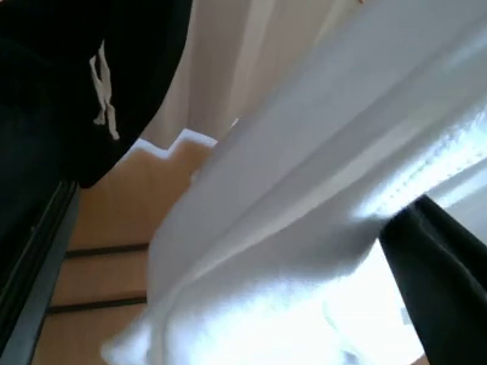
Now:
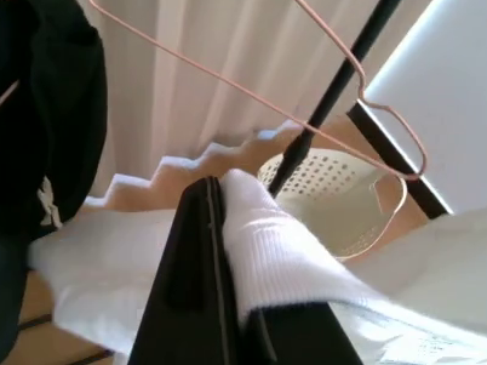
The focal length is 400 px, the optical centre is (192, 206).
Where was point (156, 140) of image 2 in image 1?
[234, 97]
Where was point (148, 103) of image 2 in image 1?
[233, 52]
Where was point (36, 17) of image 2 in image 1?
out of view
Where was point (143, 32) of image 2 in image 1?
out of view
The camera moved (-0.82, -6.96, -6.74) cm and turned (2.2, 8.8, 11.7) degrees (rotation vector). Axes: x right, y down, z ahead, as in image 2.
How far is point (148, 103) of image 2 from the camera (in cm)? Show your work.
Same point in image 1: (233, 52)
Lens distortion: small
Without the rotation = (233, 52) rotated by (-2.2, -8.8, -11.7) degrees = (142, 70)
Disparity in y = 70 - 103 = -33 px
Pixels from centre = 70 - 206 = -136 px
Depth = (focal length * move down - pixels from centre * move ahead) / disparity = (400 * (-6.96) - (-136) * (-6.74)) / (-33) = (-2784 - 916.64) / (-33) = -3700.64 / (-33) = 112.1 cm
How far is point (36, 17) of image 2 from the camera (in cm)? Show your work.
Same point in image 1: out of view, so can't triangulate
Estimated depth ~ 37.7 cm
